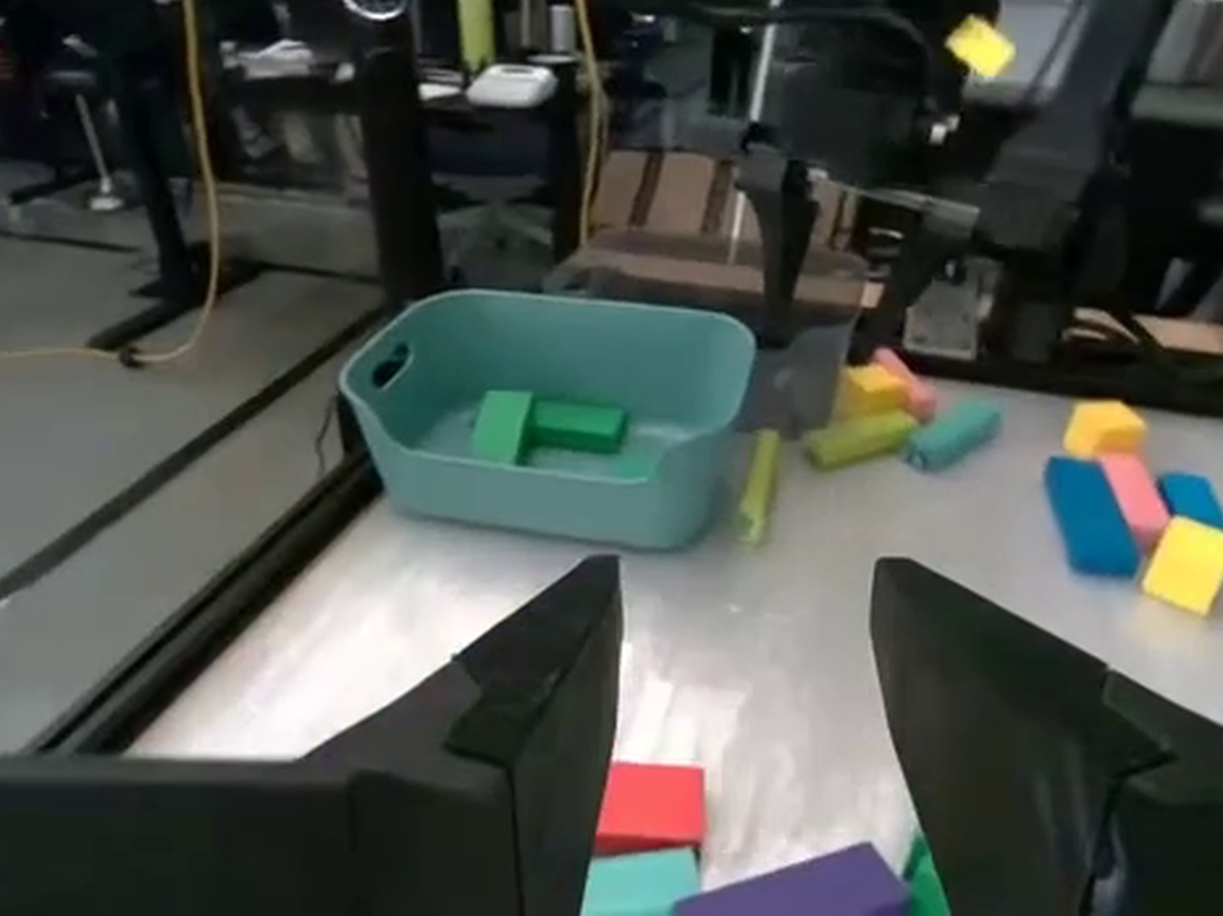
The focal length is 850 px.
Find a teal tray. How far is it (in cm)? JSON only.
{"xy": [652, 360], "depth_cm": 51.2}
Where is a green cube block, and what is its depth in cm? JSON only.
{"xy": [570, 426], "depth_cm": 50.6}
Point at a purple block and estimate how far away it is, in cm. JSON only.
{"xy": [828, 877], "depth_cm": 27.2}
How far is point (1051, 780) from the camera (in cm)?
6.5
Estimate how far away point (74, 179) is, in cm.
381.4
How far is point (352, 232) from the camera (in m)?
3.390
